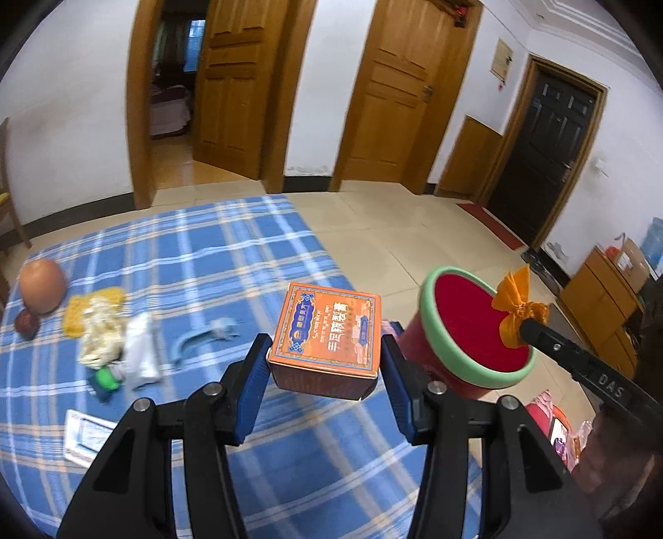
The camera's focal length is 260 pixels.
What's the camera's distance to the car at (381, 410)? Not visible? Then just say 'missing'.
missing
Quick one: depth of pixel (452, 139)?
About 186.1 centimetres.
